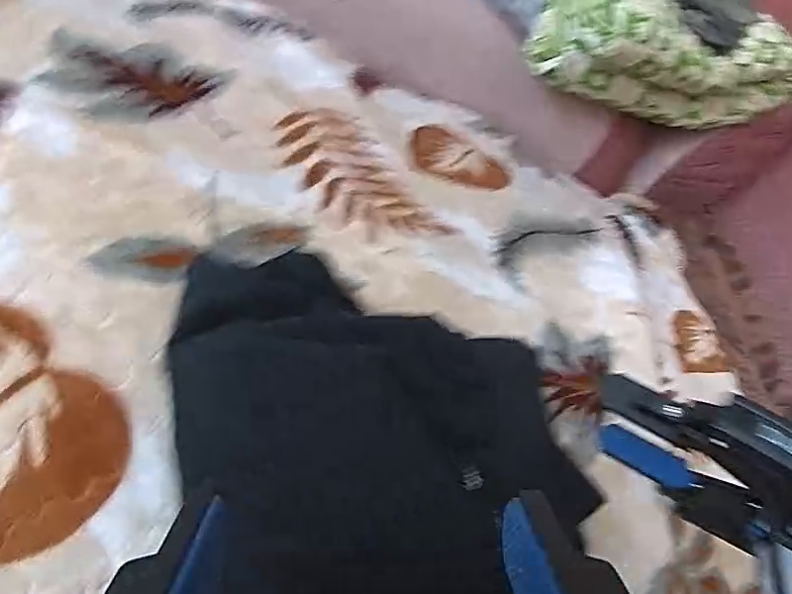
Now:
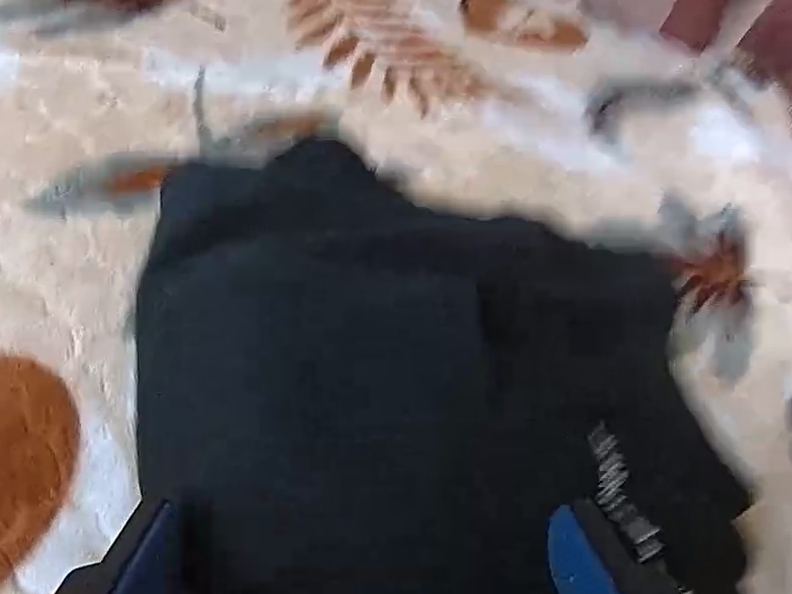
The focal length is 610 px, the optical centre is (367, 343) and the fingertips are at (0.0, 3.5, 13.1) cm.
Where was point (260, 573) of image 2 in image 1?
[267, 554]
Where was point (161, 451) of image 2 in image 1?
[196, 457]
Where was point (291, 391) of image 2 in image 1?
[293, 422]
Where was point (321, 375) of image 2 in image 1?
[315, 418]
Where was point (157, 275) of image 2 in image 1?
[186, 334]
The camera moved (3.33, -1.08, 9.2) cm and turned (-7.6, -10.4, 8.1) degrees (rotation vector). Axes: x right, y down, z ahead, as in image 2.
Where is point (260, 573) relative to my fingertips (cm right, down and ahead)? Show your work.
Same point in image 1: (267, 554)
Lens distortion: small
Corrected for the turn = (267, 554) rotated by (7.6, 10.4, -8.1) degrees = (404, 469)
Disparity in x = 404 − 260 = 144 px
Pixels from centre = 404 − 367 = 37 px
Depth = (focal length × move right − pixels from centre × move ahead) / disparity = (610 × 3.33 − 37 × 9.2) / 144 = (2031.3 − 340.4) / 144 = 1690.9 / 144 = 11.7 cm
Right of the camera ≈ -2.2 cm
Down from the camera ≈ 4.7 cm
From the fingertips = (right, down, depth) − fingertips = (-2.2, 4.7, 11.7) − (0.0, 3.5, 13.1) = (-2.2, 1.2, -1.4) cm
Would the fingertips close on that exact spot? maybe
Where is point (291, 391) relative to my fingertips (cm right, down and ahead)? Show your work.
Same point in image 1: (293, 422)
Lens distortion: small
Corrected for the turn = (293, 422) rotated by (7.6, 10.4, -8.1) degrees = (410, 342)
Disparity in x = 410 − 291 = 119 px
Pixels from centre = 410 − 367 = 43 px
Depth = (focal length × move right − pixels from centre × move ahead) / disparity = (610 × 3.33 − 43 × 9.2) / 119 = (2031.3 − 395.6) / 119 = 1635.7 / 119 = 13.7 cm
Right of the camera = (x − centre x) × depth / focal length = (291 − 367) × 13.7 / 610 = -1.7 cm
Down from the camera = (y − centre y) × depth / focal length = (391 − 343) × 13.7 / 610 = 1.1 cm
From the fingertips = (right, down, depth) − fingertips = (-1.7, 1.1, 13.7) − (0.0, 3.5, 13.1) = (-1.7, -2.4, 0.6) cm
Would the fingertips close on that exact spot? no
